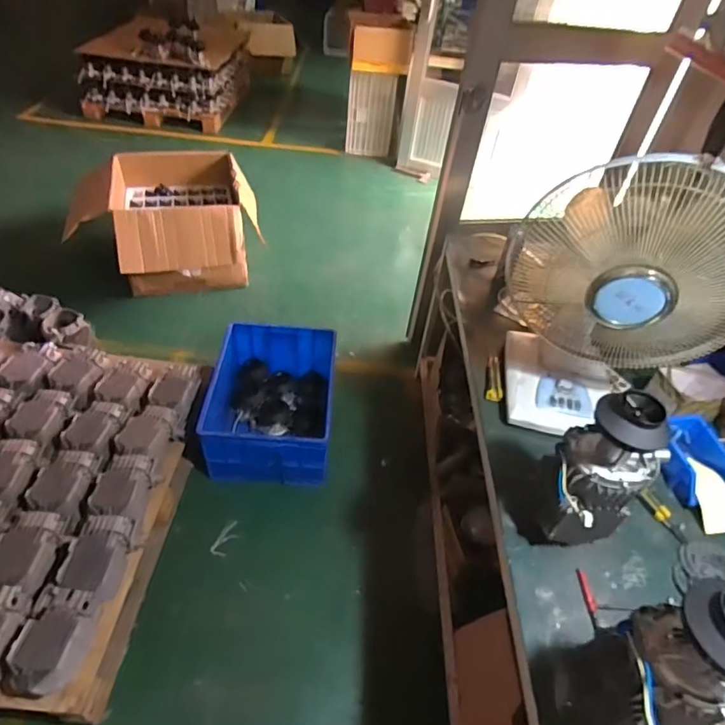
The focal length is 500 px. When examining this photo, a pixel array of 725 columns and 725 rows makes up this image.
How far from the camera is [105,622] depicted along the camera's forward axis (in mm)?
1249

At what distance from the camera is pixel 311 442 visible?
164.2 cm

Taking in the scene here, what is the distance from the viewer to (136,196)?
2.480m

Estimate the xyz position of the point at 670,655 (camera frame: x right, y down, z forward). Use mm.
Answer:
(376, 358, 609)

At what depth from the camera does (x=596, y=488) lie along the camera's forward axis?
785 mm

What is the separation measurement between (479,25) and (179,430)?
62.04 inches

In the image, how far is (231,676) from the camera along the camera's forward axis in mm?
1367

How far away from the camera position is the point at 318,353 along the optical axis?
6.434ft

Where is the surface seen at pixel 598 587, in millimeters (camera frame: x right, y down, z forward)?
(414, 396, 876)

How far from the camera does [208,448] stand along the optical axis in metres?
1.591

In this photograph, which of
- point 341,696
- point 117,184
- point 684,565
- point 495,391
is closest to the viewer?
point 684,565

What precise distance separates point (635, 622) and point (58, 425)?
1.648 meters

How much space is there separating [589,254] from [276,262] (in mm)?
1930

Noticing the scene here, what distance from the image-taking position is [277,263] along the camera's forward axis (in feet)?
8.372

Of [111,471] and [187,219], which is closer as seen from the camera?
[111,471]

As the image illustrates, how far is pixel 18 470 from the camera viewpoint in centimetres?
144.8

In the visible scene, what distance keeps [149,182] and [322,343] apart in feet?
4.394

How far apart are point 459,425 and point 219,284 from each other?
1.391 metres

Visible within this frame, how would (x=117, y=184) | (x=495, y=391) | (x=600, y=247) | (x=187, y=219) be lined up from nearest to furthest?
(x=600, y=247) → (x=495, y=391) → (x=187, y=219) → (x=117, y=184)

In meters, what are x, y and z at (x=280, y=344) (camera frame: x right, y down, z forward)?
(-0.320, -0.070, 1.938)

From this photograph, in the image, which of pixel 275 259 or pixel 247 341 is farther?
pixel 275 259

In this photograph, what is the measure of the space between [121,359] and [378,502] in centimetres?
103.7

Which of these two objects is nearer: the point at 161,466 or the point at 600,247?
the point at 600,247
